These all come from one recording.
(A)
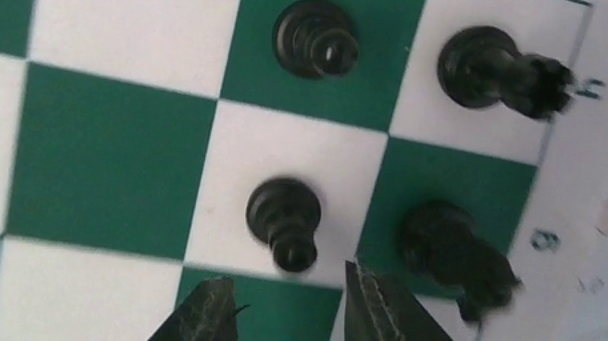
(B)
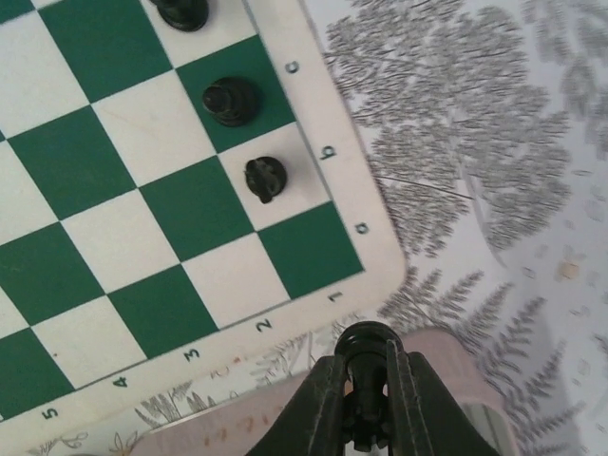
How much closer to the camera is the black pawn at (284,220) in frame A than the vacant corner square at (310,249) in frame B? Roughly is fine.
7 centimeters
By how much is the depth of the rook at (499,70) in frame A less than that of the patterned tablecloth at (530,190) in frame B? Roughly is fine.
8 centimeters
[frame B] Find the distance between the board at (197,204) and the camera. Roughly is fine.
18 centimeters
